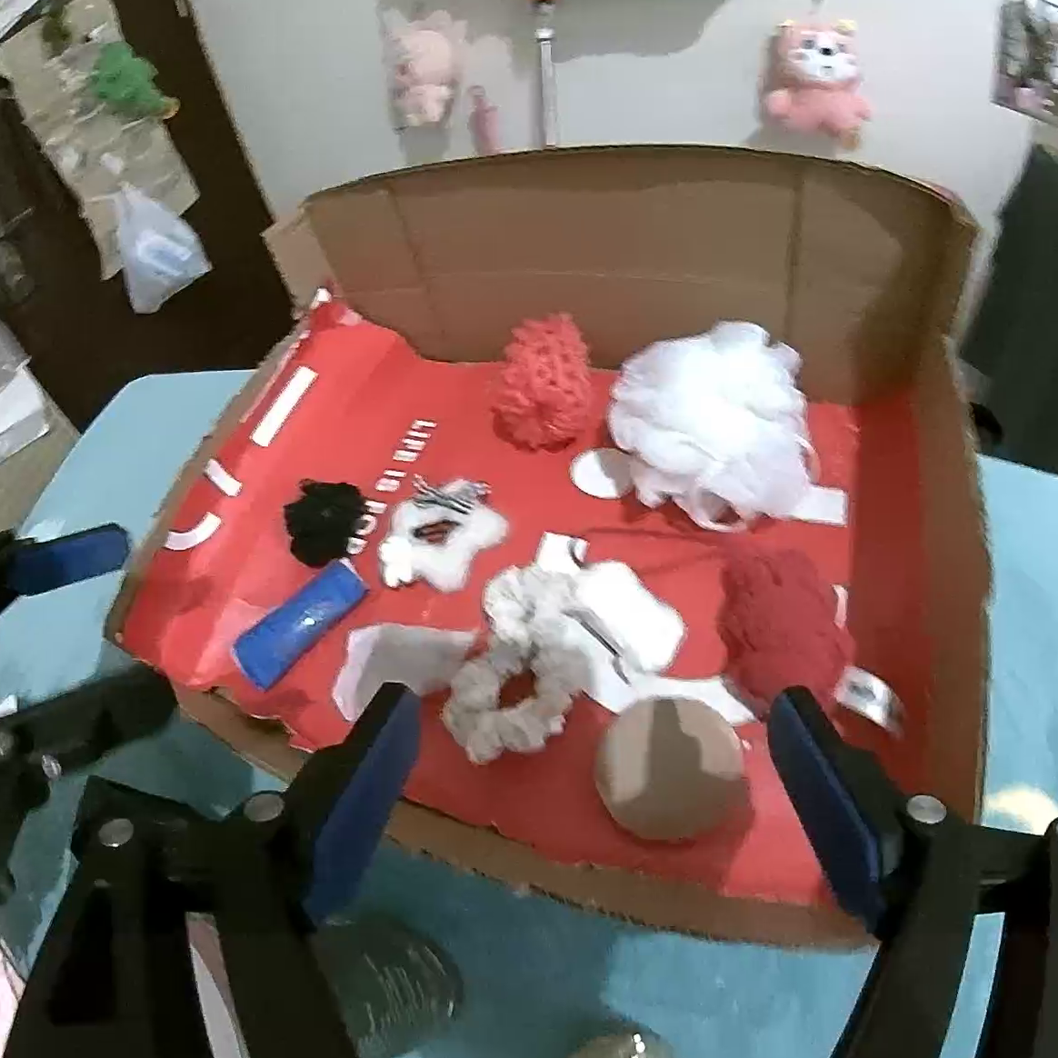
If the red knit toy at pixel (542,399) had been mistakenly moved to exactly where the blue roll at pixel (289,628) is, which way would it need to go back in the image, right or left?
Right.
Which of the two gets the smaller horizontal pixel coordinate, the blue roll or the red knit toy?
The blue roll.
With y measured upward from the image's bottom edge, which of the red knit toy or the blue roll comes first when sorting by y descending?
The red knit toy.
